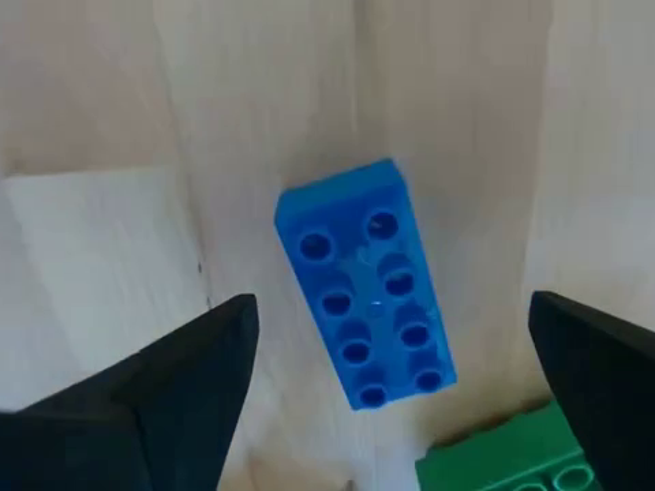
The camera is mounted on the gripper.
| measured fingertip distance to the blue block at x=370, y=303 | 0.6 cm |
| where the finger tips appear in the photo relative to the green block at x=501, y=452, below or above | Above |
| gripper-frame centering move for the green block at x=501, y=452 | Right by 4.3 cm / down by 6.6 cm |
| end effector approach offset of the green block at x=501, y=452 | 2.1 cm |
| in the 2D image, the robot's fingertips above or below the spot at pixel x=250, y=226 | Below |
